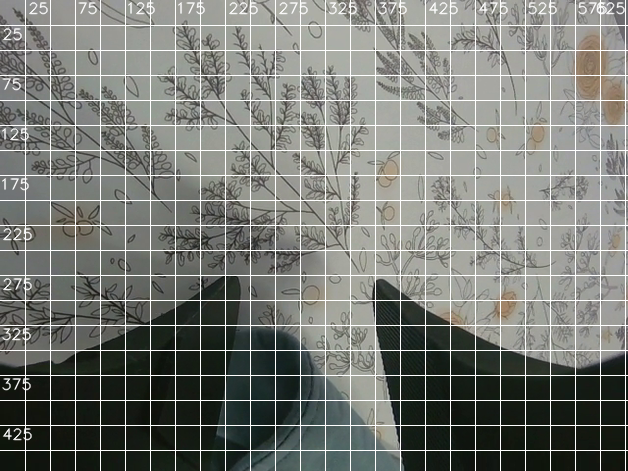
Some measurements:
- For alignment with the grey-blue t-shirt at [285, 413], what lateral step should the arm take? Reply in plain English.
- I need to move sideways to line up with the grey-blue t-shirt at [285, 413], and the move is 0.6 cm left.
